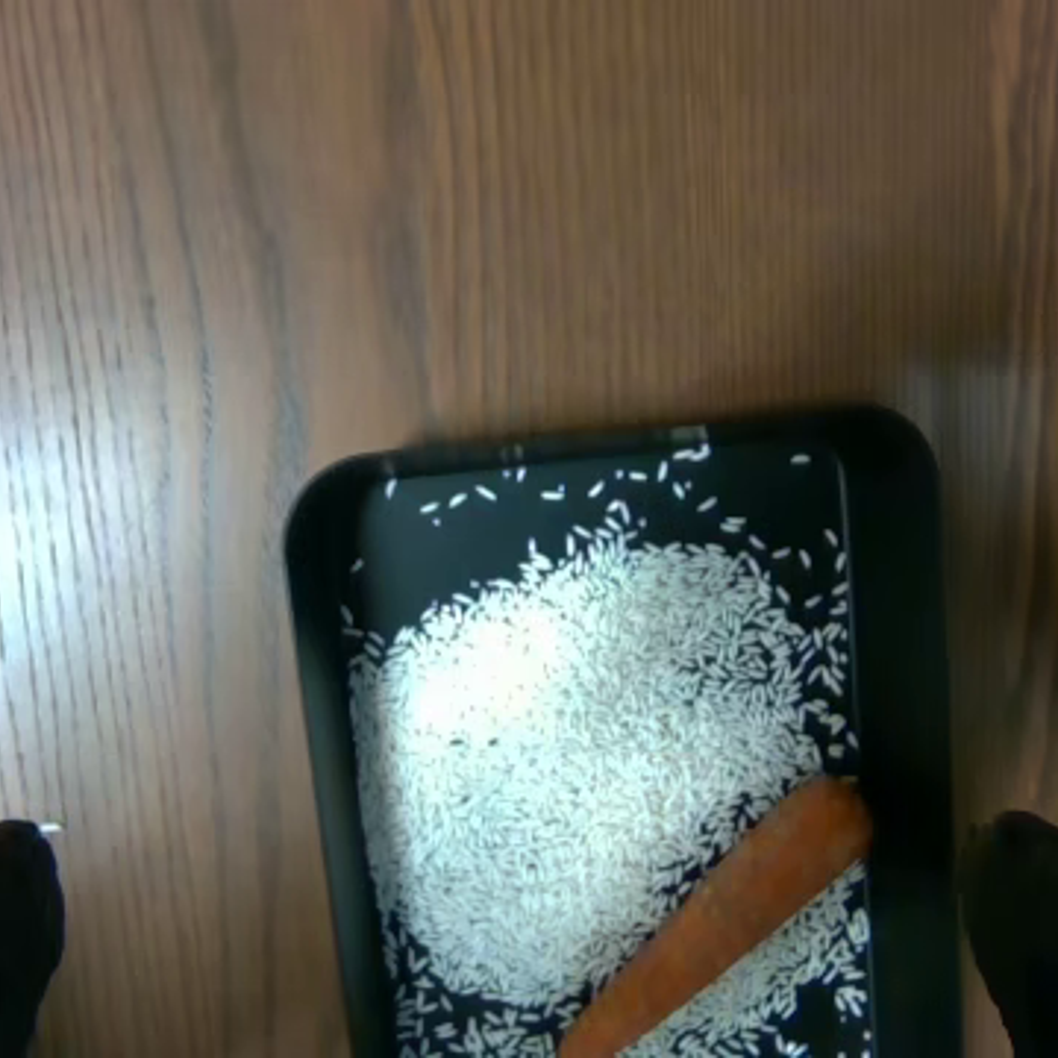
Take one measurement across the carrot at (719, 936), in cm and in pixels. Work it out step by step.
True size ≈ 2.2 cm
Edge pixels: (689, 901), (737, 956)
Apparent size = √((737 - 689)² + (956 - 901)²) = 73 px
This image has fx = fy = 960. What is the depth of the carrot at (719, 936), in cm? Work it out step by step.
Depth = focal length × true size / apparent size = 960 × 2.2 / 73 = 28.9 cm
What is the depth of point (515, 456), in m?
0.297
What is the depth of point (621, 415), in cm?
30.3
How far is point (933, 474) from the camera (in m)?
0.274
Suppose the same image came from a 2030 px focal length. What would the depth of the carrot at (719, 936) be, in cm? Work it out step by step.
Depth = focal length × true size / apparent size = 2030 × 2.2 / 73 = 61.2 cm
